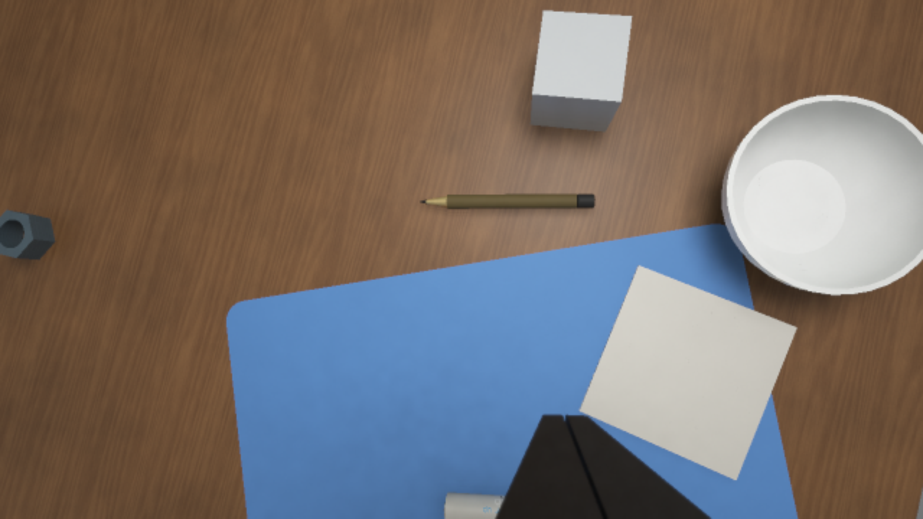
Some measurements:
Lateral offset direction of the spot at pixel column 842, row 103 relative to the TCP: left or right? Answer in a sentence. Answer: To center on the spot at pixel column 842, row 103, the arm must translate right.
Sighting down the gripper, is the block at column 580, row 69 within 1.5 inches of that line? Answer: no
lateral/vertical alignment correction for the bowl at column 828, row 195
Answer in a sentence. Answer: Depth aside, aligning with the bowl at column 828, row 195 needs a move of 8.0 inches right and 0.3 inches up.
